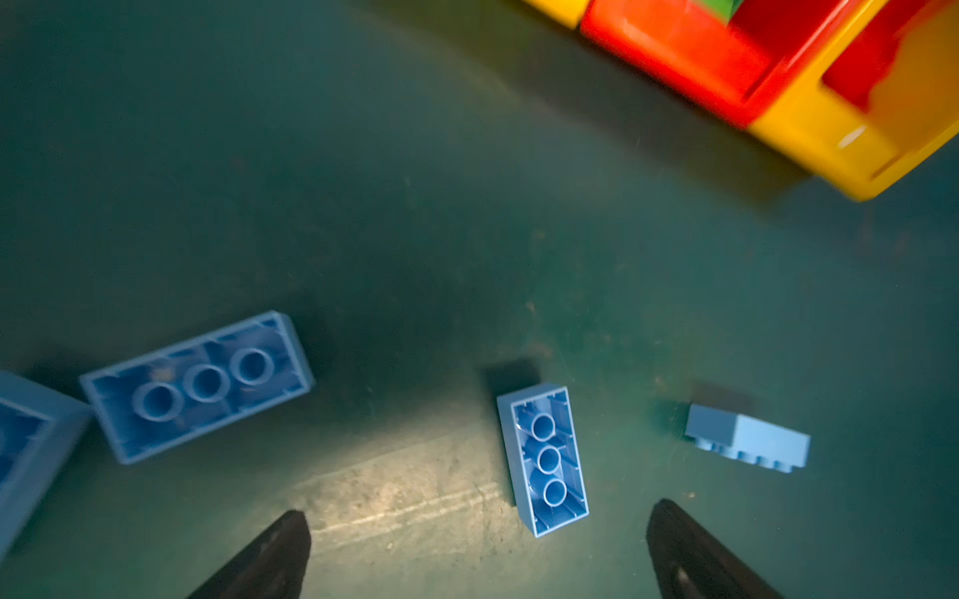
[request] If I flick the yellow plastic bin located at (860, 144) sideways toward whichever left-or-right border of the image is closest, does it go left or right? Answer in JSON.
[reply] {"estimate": "right"}
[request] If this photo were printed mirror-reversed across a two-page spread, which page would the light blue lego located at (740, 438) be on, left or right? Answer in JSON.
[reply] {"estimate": "left"}
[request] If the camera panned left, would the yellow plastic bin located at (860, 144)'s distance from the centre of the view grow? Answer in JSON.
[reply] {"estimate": "yes"}
